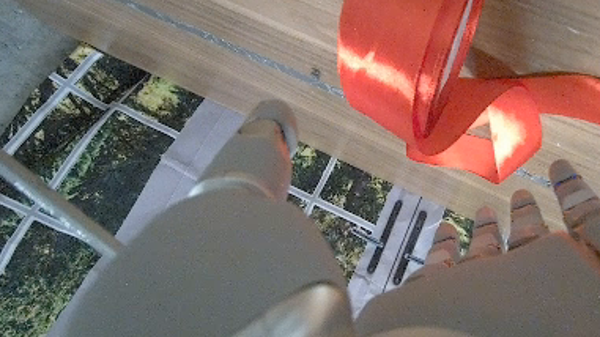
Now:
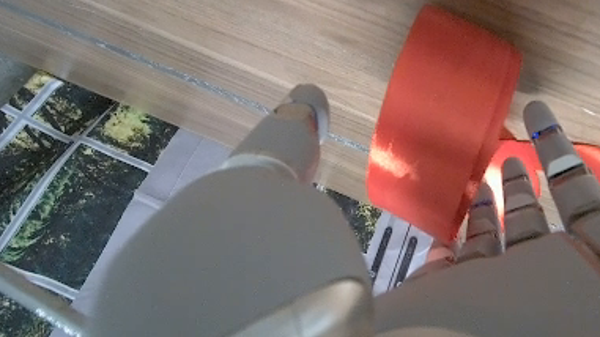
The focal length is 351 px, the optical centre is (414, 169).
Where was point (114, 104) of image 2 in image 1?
[147, 75]
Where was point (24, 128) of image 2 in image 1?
[68, 95]
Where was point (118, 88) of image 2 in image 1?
[150, 57]
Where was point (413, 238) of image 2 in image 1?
[422, 212]
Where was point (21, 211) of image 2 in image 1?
[62, 169]
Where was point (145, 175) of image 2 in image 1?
[172, 141]
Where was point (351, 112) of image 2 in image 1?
hidden
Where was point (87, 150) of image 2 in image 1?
[121, 116]
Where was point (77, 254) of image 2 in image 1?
[109, 210]
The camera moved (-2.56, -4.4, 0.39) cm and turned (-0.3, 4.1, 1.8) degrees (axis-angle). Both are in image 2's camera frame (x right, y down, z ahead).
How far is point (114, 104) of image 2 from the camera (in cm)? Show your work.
In image 1: (147, 75)
Lens distortion: small, but non-square pixels can throw off triangulation
Estimated depth ≈ 62.2 cm
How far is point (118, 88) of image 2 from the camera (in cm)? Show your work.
In image 1: (150, 57)
Lens distortion: small, but non-square pixels can throw off triangulation
Estimated depth ≈ 53.5 cm
